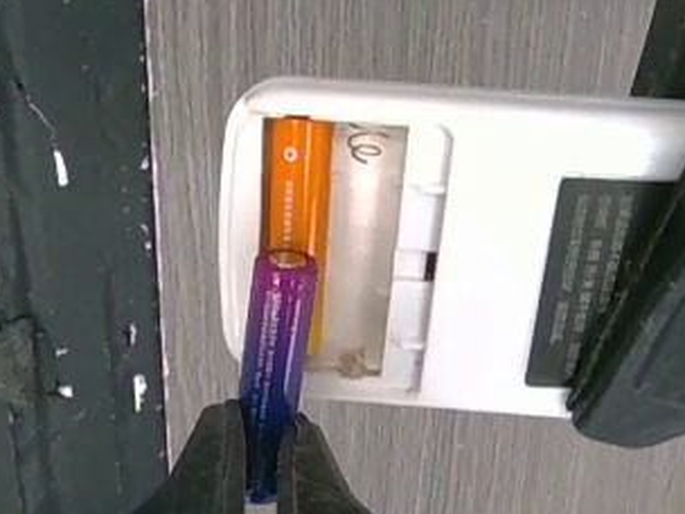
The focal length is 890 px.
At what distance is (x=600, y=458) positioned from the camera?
0.436 metres

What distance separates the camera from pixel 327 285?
0.494 feet

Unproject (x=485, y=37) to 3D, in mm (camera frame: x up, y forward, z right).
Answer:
(81, 339, 53)

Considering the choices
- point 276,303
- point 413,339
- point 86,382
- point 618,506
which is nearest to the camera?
point 276,303

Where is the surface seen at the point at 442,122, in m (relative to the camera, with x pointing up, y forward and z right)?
(0.019, 0.133, 0.014)

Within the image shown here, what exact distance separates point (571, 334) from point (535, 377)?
0.010 meters

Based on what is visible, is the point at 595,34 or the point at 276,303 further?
the point at 595,34

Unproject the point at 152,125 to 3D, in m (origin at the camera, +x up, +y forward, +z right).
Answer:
(0.046, 0.311, -0.068)

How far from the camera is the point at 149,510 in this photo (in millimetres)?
94

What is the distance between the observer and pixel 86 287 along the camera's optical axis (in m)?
0.324

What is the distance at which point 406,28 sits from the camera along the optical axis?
328 mm

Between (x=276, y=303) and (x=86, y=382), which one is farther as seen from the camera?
(x=86, y=382)

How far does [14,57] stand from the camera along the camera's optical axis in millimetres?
289

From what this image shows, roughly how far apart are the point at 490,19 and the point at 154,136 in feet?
0.431

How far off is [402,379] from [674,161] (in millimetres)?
56

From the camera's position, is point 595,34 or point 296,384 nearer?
point 296,384

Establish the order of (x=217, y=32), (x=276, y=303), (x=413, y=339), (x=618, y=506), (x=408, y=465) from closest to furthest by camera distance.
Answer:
(x=276, y=303), (x=413, y=339), (x=217, y=32), (x=408, y=465), (x=618, y=506)

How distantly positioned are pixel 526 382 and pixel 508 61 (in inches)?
8.60

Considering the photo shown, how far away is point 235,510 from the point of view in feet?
0.320

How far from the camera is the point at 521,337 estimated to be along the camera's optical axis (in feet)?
0.484

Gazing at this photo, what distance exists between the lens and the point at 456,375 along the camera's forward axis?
0.500ft

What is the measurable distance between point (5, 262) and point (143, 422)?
8.7 centimetres

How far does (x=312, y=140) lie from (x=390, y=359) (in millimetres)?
41
